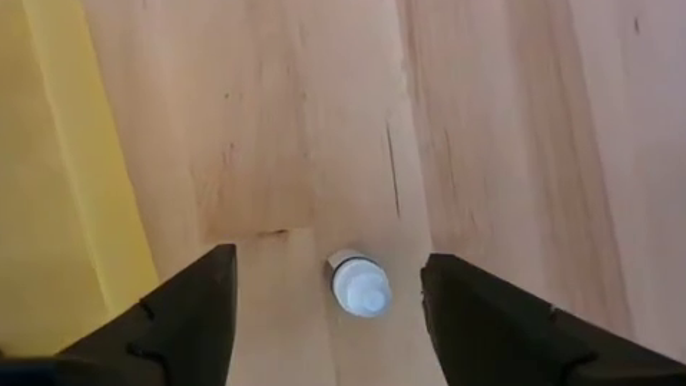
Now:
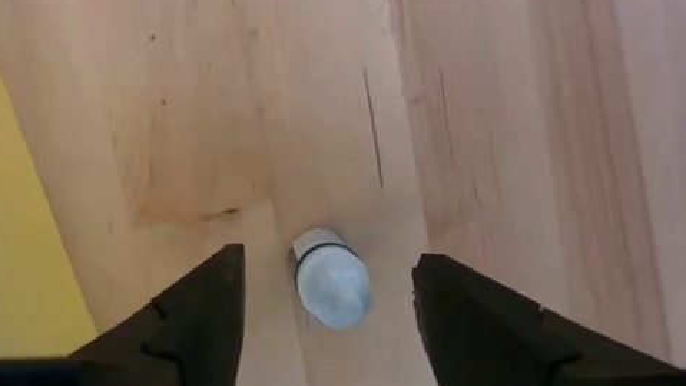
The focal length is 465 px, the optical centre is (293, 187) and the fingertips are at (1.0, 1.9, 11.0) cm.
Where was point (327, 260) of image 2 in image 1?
[357, 268]
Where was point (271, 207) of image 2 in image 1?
[311, 228]
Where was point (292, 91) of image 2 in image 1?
[331, 138]
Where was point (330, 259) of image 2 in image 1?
[360, 267]
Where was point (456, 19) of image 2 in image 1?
[458, 87]
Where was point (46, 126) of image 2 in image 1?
[144, 162]
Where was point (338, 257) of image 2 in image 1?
[365, 268]
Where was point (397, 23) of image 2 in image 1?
[413, 89]
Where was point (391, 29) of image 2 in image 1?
[408, 93]
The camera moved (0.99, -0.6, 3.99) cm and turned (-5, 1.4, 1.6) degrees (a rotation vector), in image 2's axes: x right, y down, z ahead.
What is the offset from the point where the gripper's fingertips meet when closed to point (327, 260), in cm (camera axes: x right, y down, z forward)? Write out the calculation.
Same point in image 1: (357, 268)
Lens distortion: small
With the camera's turn undone = (357, 268) rotated by (5, -1.4, -1.6) degrees = (346, 225)
Parallax in y = 225 - 260 = -35 px
Pixels from centre = 225 - 187 = 38 px
Depth = (focal length * move down - pixels from centre * move ahead) / parallax = (465 * (-0.6) - 38 * 3.99) / (-35) = (-279 - 151.62) / (-35) = -430.62 / (-35) = 12.3 cm
Right of the camera = (x - centre x) * depth / focal length = (327 - 293) * 12.3 / 465 = 0.9 cm
Down from the camera = (y - centre y) * depth / focal length = (260 - 187) * 12.3 / 465 = 1.9 cm
From the fingertips = (right, down, depth) - fingertips = (0.9, 1.9, 12.3) - (1.0, 1.9, 11.0) = (-0.1, 0.0, 1.3) cm
If I closed now, would that point be between the fingertips? maybe
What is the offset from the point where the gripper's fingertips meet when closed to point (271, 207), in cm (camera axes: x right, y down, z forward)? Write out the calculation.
Same point in image 1: (311, 228)
Lens distortion: small
With the camera's turn undone = (311, 228) rotated by (5, -1.4, -1.6) degrees = (300, 187)
Parallax in x = 300 - 271 = 29 px
Pixels from centre = 300 - 293 = 7 px
Depth = (focal length * move right - pixels from centre * move ahead) / parallax = (465 * 0.99 - 7 * 3.99) / 29 = (460.35 - 27.93) / 29 = 432.42 / 29 = 14.9 cm
Right of the camera = (x - centre x) * depth / focal length = (271 - 293) * 14.9 / 465 = -0.7 cm
Down from the camera = (y - centre y) * depth / focal length = (207 - 187) * 14.9 / 465 = 0.6 cm
From the fingertips = (right, down, depth) - fingertips = (-0.7, 0.6, 14.9) - (1.0, 1.9, 11.0) = (-1.7, -1.3, 3.9) cm
If I closed now, would that point be between the fingertips? no
